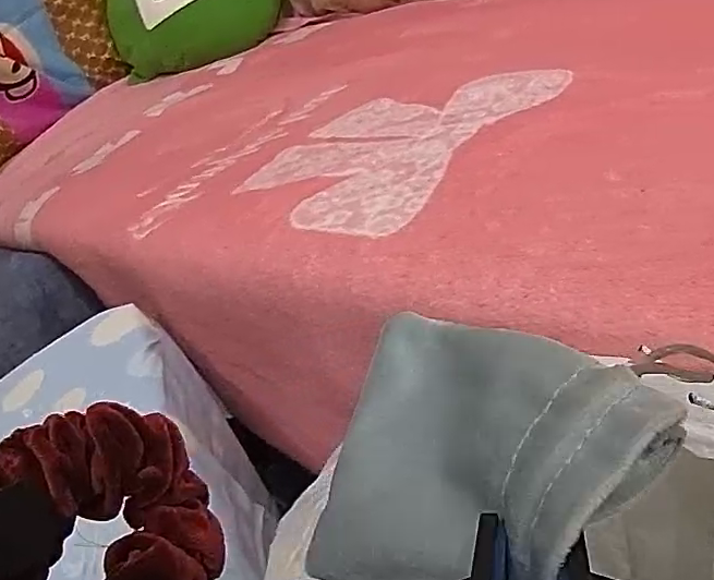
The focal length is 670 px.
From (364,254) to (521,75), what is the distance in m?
0.28

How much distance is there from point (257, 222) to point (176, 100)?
0.59 meters

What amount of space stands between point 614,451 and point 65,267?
0.87 m

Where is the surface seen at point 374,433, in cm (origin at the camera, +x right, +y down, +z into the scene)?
(0.4, 3.4, 16.2)

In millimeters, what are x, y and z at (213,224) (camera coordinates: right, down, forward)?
(-119, -55, 545)

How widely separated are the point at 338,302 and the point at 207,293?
0.511ft

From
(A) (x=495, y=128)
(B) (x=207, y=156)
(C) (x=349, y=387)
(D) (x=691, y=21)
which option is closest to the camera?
(C) (x=349, y=387)

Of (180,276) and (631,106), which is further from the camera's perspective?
(180,276)

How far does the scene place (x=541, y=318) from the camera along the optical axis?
323mm

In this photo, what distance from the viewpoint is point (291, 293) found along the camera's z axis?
0.45 m

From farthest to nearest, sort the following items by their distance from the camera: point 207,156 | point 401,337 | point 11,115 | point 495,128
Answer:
point 11,115 → point 207,156 → point 495,128 → point 401,337

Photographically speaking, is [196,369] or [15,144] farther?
[15,144]

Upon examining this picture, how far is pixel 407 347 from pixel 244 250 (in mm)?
336

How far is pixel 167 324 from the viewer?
624 mm

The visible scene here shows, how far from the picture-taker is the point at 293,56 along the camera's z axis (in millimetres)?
978

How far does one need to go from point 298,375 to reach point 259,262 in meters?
0.09

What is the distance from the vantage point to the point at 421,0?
1.09 metres

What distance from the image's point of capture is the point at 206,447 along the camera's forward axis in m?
0.46

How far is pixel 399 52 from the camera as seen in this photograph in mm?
794

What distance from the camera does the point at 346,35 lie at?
1.00m

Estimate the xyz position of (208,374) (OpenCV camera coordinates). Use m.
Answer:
(-0.140, 0.075, 0.620)

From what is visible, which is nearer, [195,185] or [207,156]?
[195,185]

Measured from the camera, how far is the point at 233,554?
1.058ft
